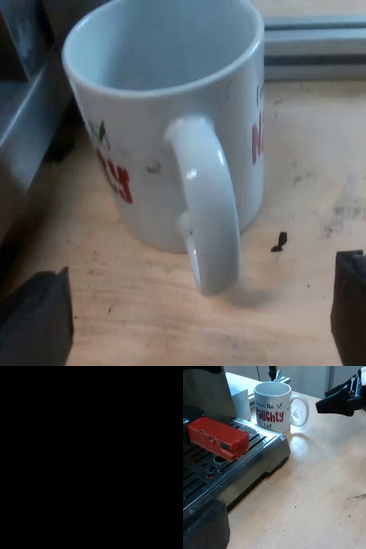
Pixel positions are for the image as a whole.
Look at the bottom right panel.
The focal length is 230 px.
**Question:** Quick one: is the mug at x=273, y=406 under 6cm wide?
**Answer:** No.

**Question:** Can you tell how far the mug at x=273, y=406 is from the camera (cm)? A rough figure will do. Answer in a sentence.
**Answer:** It's 49cm away.

